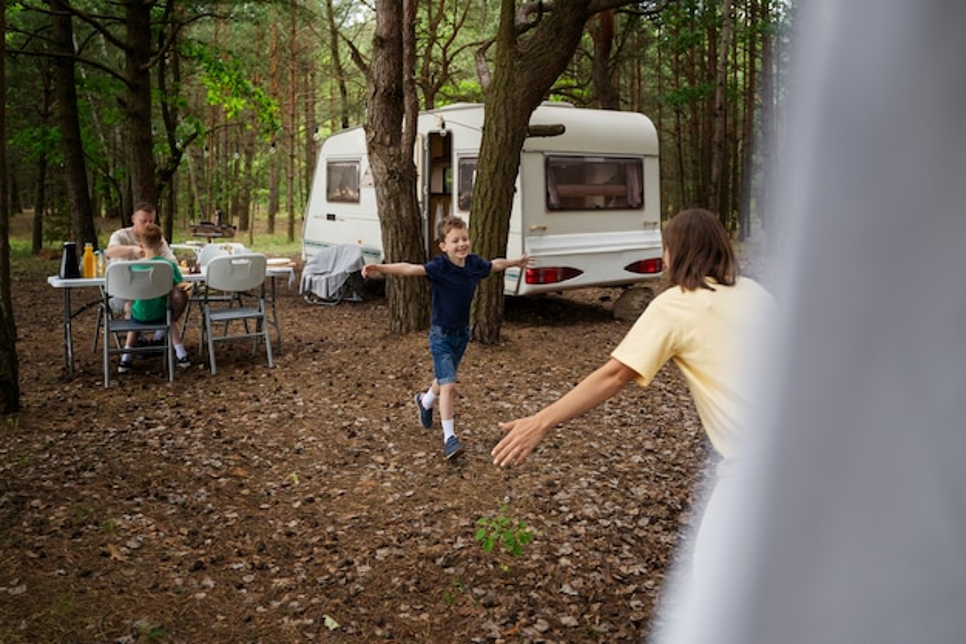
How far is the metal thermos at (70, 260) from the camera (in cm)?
735.2
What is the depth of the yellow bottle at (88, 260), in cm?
760.5
